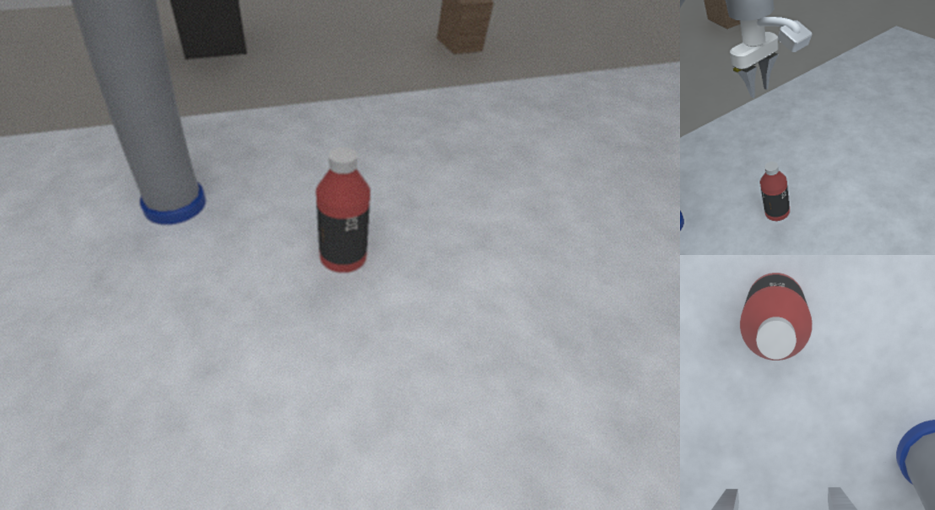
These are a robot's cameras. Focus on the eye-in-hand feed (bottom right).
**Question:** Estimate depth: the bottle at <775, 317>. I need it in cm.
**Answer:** Approximately 33.6 cm

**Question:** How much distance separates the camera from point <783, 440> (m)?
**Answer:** Approximately 0.534 m

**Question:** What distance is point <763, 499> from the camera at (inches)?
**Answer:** Approximately 22.2 in

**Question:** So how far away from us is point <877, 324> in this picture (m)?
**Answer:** Approximately 0.490 m

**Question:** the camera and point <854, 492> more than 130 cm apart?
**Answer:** No

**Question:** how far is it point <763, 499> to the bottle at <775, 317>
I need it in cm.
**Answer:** Approximately 30.6 cm

